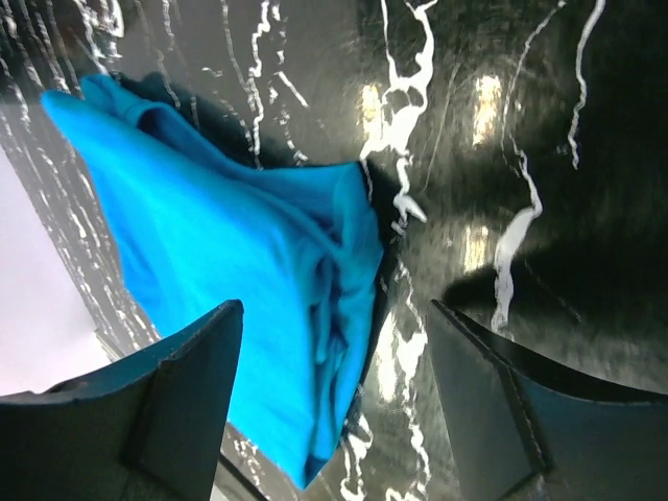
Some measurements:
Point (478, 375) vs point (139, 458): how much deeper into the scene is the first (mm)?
around 24 mm

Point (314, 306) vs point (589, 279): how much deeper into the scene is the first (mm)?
around 57 mm

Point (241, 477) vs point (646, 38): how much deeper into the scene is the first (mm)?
around 445 mm

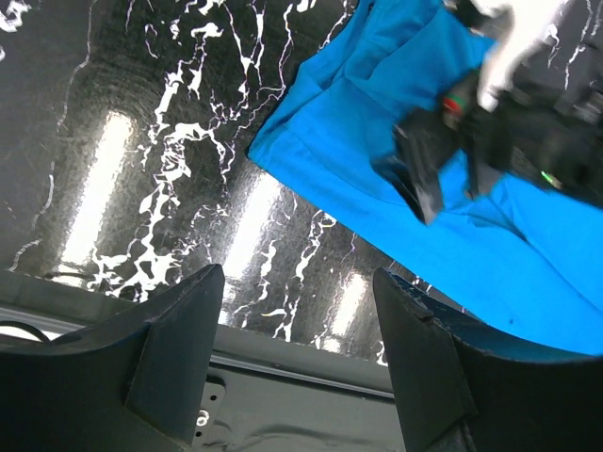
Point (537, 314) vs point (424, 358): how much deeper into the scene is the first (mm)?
around 356 mm

